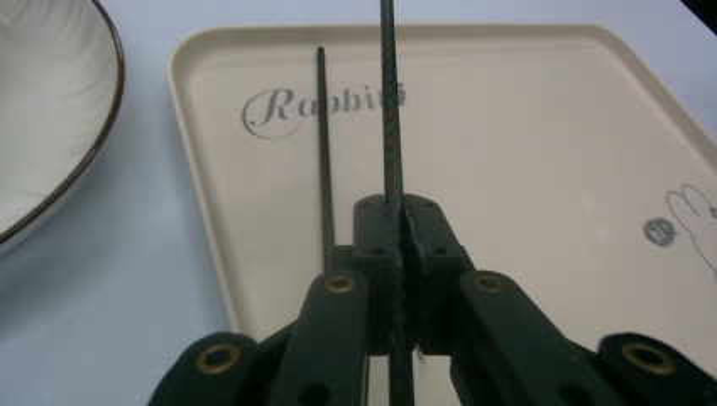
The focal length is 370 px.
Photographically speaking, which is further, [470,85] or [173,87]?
[470,85]

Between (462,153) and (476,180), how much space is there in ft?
0.061

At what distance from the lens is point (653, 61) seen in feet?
1.165

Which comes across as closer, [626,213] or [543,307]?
[543,307]

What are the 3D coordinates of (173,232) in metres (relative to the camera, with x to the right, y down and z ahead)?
(-0.076, 0.012, 0.150)

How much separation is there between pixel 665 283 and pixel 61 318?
301 millimetres

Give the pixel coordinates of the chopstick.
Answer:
[391,126]

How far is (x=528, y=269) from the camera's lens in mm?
193

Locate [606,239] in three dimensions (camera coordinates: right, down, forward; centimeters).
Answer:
(14.9, 2.2, 22.0)

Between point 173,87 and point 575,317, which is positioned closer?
point 173,87

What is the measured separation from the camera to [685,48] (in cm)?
39.0

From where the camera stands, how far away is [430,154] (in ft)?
0.684

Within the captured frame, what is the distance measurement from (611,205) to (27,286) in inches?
11.81

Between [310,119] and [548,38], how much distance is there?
23.6 cm

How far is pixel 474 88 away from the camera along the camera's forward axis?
0.248 meters

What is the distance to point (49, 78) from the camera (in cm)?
15.6

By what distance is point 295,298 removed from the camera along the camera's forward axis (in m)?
0.150

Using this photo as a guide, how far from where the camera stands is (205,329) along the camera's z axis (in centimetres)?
13.8
